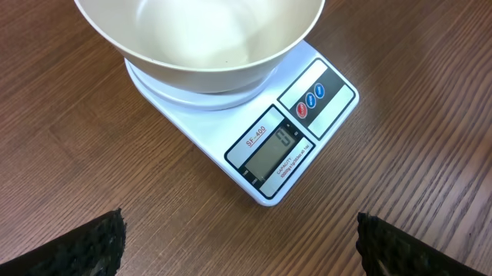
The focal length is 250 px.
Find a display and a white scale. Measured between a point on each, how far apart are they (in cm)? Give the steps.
Display: at (260, 165), depth ≈ 21.6 cm
White scale: at (262, 127), depth ≈ 22.3 cm
Gap across the image ≈ 3.3 cm
Depth gap = 22.3 - 21.6 = 0.7 cm
Distance = √(gap across the image² + depth gap²) = √(3.3² + 0.7²) = 3.4 cm
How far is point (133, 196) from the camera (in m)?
0.214
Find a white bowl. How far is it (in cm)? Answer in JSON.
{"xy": [209, 45], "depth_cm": 21.7}
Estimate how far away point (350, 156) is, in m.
0.251
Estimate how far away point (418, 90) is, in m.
0.285
